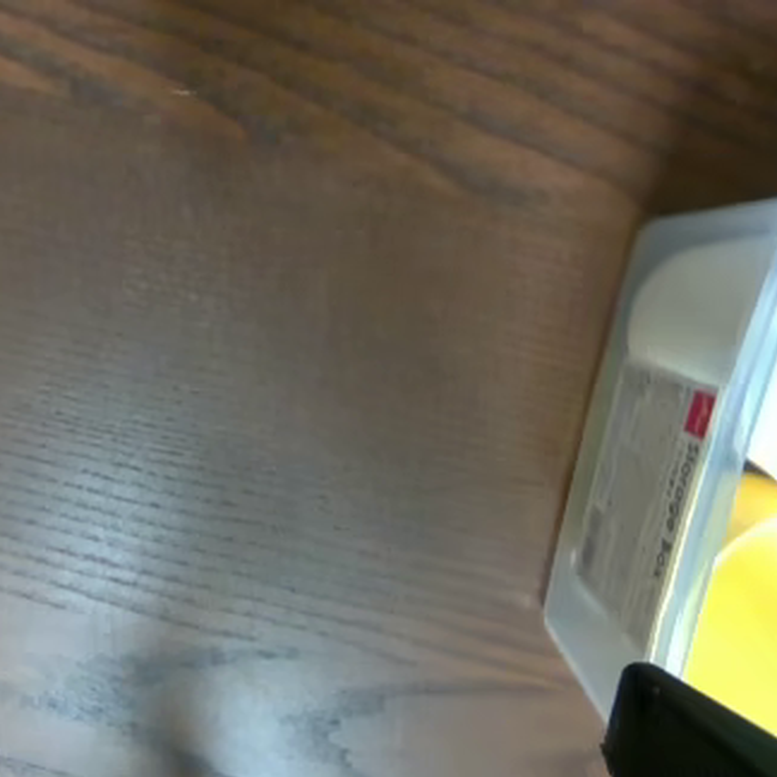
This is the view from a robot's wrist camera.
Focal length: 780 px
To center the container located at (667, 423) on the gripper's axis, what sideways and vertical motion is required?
right 11.5 centimetres / down 2.6 centimetres

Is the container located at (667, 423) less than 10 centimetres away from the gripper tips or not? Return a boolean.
false

